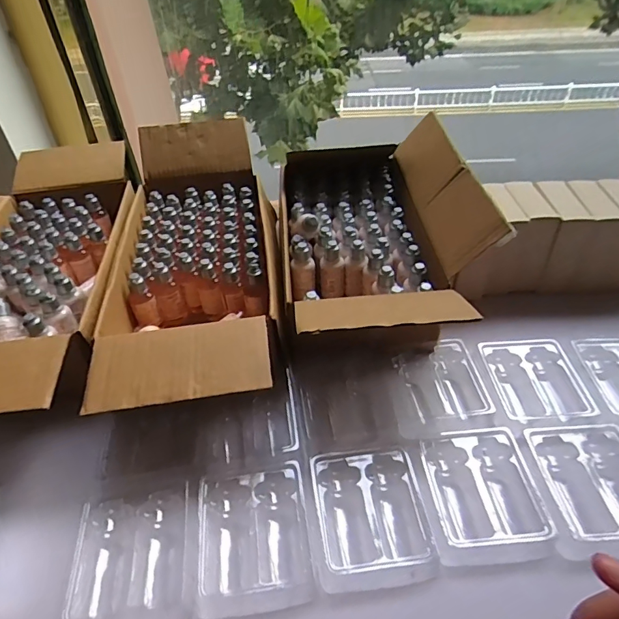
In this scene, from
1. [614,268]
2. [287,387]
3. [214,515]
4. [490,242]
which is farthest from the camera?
[614,268]

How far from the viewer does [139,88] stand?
121.0cm

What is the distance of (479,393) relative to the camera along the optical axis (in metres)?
0.439

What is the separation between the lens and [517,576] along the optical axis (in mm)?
336

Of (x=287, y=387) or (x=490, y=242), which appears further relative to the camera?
(x=287, y=387)

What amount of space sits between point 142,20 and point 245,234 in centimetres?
115.7

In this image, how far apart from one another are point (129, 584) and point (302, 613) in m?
0.130

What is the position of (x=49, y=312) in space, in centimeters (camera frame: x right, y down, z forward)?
(-28.2, 0.3, 48.3)

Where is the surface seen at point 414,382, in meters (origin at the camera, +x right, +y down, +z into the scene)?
(0.110, 0.076, 0.467)

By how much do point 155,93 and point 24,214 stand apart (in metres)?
0.881

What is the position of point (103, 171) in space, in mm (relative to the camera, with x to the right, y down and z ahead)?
(-296, -199, 640)

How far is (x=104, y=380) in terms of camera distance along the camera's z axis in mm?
375

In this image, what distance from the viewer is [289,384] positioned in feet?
1.505

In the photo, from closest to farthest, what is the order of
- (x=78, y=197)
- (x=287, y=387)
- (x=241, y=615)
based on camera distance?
(x=241, y=615), (x=287, y=387), (x=78, y=197)

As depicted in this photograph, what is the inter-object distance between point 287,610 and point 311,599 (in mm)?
19

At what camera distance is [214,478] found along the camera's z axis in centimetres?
39.2

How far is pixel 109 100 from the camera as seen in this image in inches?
47.45

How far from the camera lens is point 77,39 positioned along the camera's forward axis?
1100mm

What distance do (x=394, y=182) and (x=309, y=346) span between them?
0.288 m

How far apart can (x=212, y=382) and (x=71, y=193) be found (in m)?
0.425

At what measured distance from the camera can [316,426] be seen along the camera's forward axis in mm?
432

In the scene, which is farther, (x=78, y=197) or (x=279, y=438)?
(x=78, y=197)

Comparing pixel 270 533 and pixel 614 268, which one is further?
pixel 614 268
